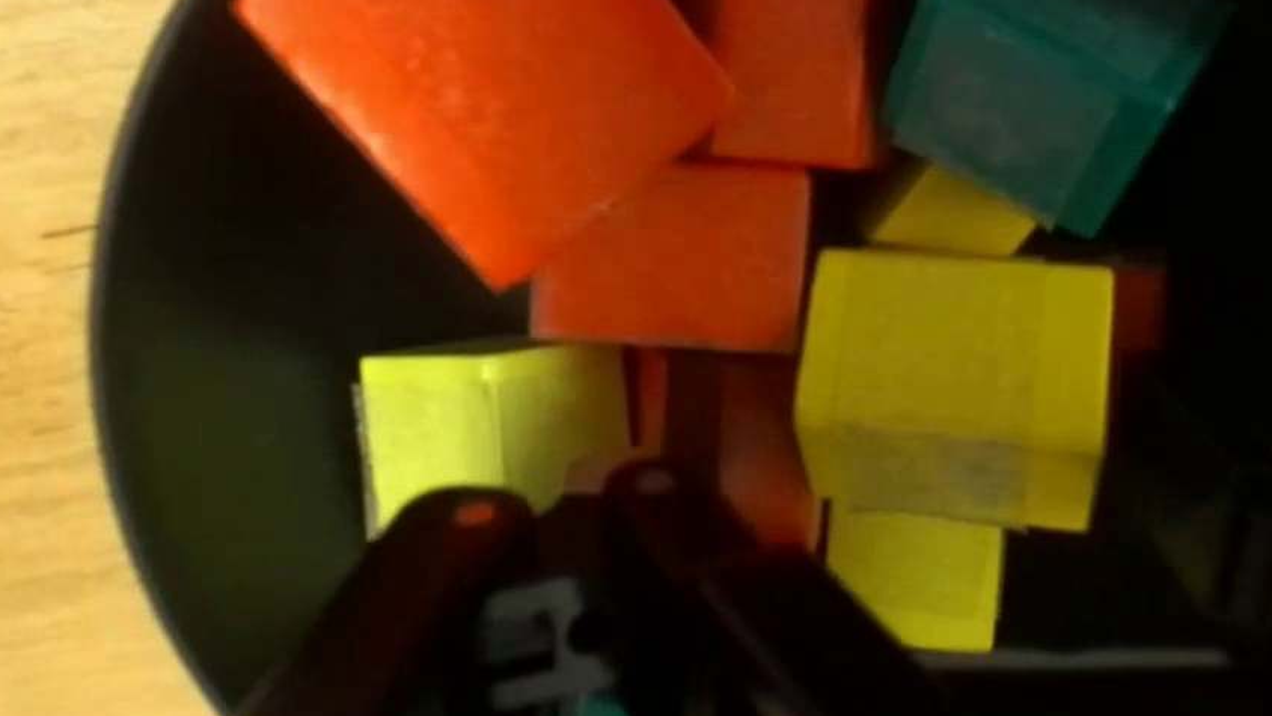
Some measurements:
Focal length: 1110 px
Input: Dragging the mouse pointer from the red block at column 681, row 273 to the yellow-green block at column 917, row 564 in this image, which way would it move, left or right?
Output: right
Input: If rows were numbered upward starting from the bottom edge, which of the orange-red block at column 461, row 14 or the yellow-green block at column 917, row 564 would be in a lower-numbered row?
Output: the yellow-green block
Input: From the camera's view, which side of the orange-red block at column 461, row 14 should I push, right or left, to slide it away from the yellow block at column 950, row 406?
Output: right
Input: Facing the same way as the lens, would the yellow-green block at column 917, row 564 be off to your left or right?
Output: right
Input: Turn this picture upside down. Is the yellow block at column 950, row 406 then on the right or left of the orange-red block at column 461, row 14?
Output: left
